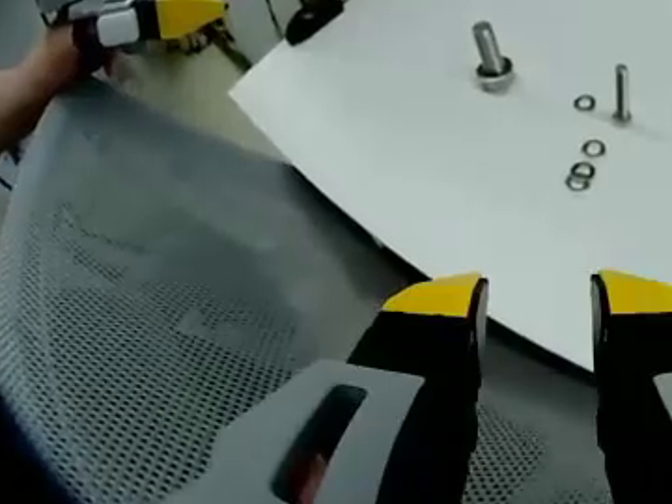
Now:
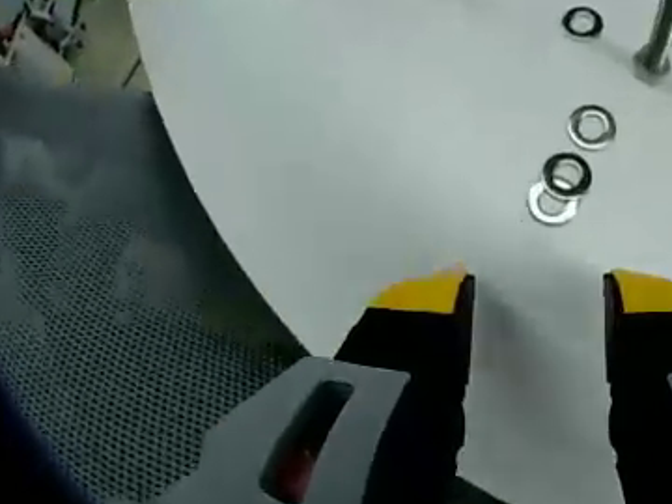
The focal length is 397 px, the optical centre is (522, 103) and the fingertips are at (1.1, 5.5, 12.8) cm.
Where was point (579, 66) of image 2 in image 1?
[583, 123]
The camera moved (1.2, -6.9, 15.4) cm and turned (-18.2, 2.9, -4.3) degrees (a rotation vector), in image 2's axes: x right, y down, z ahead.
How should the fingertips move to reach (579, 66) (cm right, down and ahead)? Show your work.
Same point in image 1: (583, 123)
Lens distortion: small
Without the rotation = (583, 123) rotated by (18.2, -2.9, 4.3) degrees = (567, -1)
Shift in y = -1 - 66 = -67 px
Pixels from centre = -1 - 103 = -104 px
Depth = (focal length × move down - pixels from centre × move ahead) / shift = (397 × (-6.9) - (-104) × 15.4) / (-67) = (-2739.3 - (-1601.6)) / (-67) = -1137.7 / (-67) = 17.0 cm
Right of the camera = (x - centre x) × depth / focal length = (579 - 522) × 17.0 / 397 = 2.4 cm
Down from the camera = (y - centre y) × depth / focal length = (66 - 103) × 17.0 / 397 = -1.6 cm
From the fingertips = (right, down, depth) - fingertips = (2.4, -1.6, 17.0) - (1.1, 5.5, 12.8) = (1.3, -7.1, 4.2) cm
Between the fingers? no
